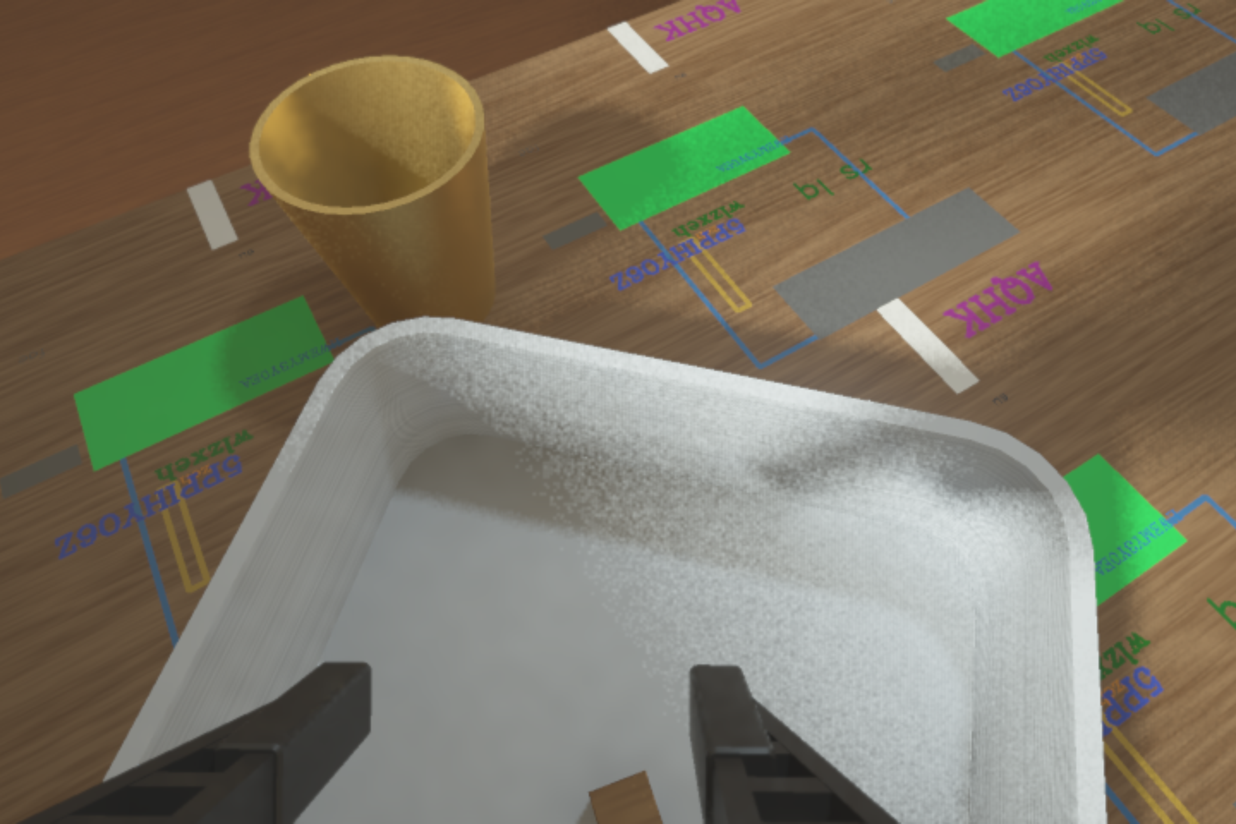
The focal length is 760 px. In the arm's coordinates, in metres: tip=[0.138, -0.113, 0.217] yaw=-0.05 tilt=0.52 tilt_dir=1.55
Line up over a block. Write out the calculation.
Block: at (625, 802)
Where the gripper would land: (587, 773)
Offset right in the image: about 0.012 m
Offset up in the image: about -0.008 m
Image right, in the arm's axes = (cos(yaw), sin(yaw)) = (cos(-0.05), sin(-0.05)) = (0.999, -0.050)
Image up, in the arm's axes = (-sin(yaw), cos(yaw)) = (0.050, 0.999)
Move = offset right * image right + offset up * image up = 0.012 * (0.999, -0.050) + (-0.008) * (0.050, 0.999) = (0.012, -0.009) m
Goal = tip + move = (0.138, -0.113) + (0.012, -0.009) = (0.150, -0.122) m
Length of the move = sqrt(0.012^2 + (-0.009)^2) = 0.015 m
Lined up before the move (within 0.02 m)? 0.015 < 0.02, so yes
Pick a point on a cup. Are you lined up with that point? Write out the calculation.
Cup: at (378, 158)
Where the gripper would land: (587, 773)
Offset right in the image: about -0.089 m
Offset up in the image: about 0.220 m
Image right, in the arm's axes = (cos(yaw), sin(yaw)) = (cos(-0.05), sin(-0.05)) = (0.999, -0.050)
Image up, in the arm's axes = (-sin(yaw), cos(yaw)) = (0.050, 0.999)
Move = offset right * image right + offset up * image up = -0.089 * (0.999, -0.050) + 0.220 * (0.050, 0.999) = (-0.078, 0.224) m
Goal = tip + move = (0.138, -0.113) + (-0.078, 0.224) = (0.060, 0.111) m
Length of the move = sqrt((-0.078)^2 + 0.224^2) = 0.237 m
Lined up (within 0.02 m)? 0.237 >= 0.02, so no
